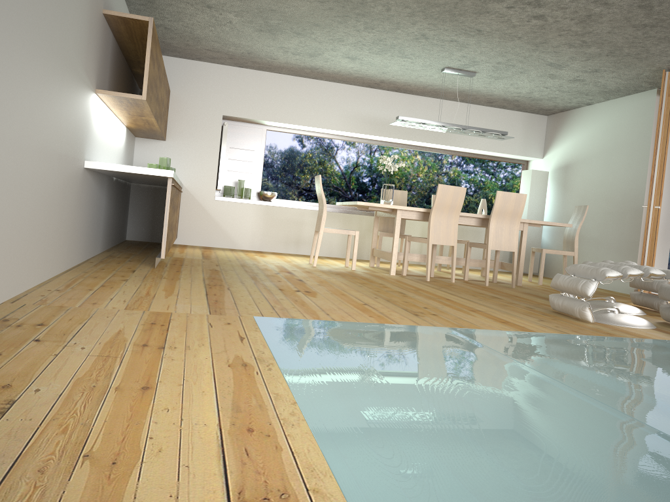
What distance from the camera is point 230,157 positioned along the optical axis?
8.21 m

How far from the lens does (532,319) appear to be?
155 inches

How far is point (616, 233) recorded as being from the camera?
23.8 ft

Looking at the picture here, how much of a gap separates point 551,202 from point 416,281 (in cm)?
375

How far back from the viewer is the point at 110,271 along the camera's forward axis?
4.26 m

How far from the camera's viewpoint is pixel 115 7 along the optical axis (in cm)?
510

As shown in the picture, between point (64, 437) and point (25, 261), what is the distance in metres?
2.06

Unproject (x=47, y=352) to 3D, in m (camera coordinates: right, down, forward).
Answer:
(-0.98, 0.41, 1.98)

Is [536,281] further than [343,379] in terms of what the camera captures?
Yes

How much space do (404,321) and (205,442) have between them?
6.91 ft

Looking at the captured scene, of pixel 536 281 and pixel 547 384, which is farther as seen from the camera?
pixel 536 281

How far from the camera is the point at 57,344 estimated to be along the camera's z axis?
2.10 metres

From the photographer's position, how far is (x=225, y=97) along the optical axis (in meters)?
7.79

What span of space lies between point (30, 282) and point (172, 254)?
295cm

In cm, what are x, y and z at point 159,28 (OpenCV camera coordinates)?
(-194, -227, 640)

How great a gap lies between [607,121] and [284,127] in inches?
171

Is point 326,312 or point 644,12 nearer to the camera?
point 326,312

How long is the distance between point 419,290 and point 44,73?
331 centimetres

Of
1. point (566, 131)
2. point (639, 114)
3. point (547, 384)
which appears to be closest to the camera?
point (547, 384)

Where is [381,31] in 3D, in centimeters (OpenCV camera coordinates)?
(47, -201, 577)

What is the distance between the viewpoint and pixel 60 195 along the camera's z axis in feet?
12.2

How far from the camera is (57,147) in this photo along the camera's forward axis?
11.6ft

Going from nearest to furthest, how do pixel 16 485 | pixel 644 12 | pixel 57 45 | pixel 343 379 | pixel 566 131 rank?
1. pixel 16 485
2. pixel 343 379
3. pixel 57 45
4. pixel 644 12
5. pixel 566 131
